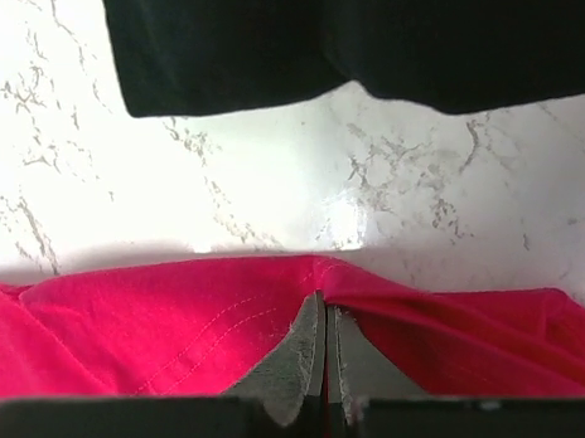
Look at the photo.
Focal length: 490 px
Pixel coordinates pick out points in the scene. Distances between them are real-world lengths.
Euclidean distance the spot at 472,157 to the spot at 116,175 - 13.5 cm
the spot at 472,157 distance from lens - 13.5 cm
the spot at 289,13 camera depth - 11.1 cm
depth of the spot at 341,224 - 15.7 cm
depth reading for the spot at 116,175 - 19.9 cm
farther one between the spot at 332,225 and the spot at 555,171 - the spot at 332,225
